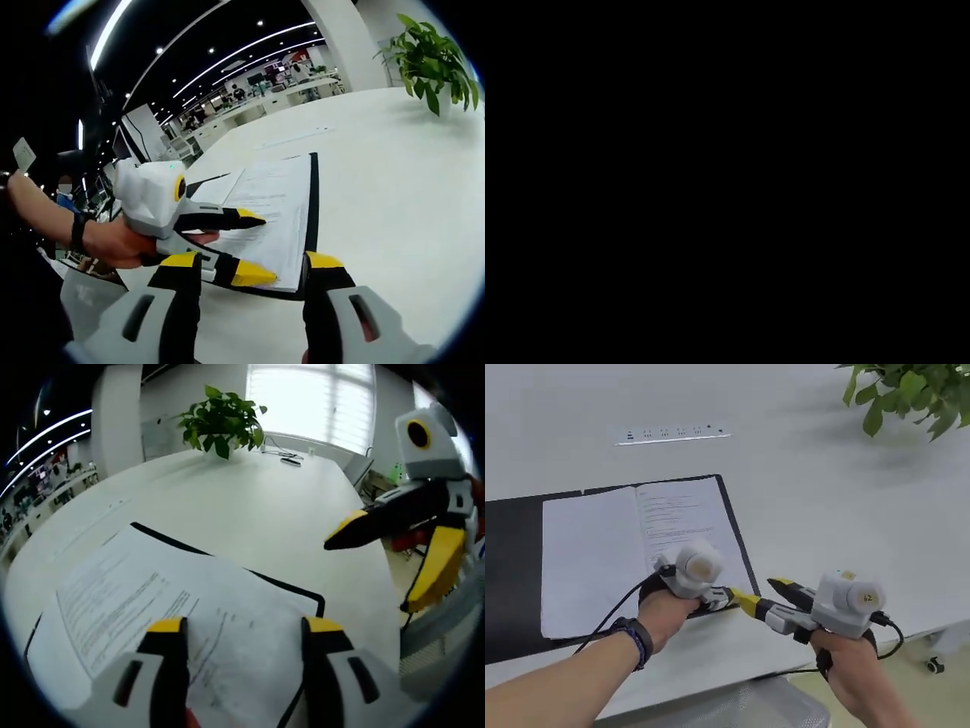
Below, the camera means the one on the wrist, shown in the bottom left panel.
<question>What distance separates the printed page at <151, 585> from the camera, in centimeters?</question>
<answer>14.1 cm</answer>
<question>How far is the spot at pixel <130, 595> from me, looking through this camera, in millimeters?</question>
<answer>127 mm</answer>
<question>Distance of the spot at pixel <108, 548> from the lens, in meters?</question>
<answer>0.177 m</answer>
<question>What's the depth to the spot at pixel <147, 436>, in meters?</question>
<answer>2.225 m</answer>
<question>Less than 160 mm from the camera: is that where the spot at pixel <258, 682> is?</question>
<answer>Yes</answer>
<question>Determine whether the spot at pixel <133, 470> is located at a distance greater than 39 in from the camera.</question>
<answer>No</answer>
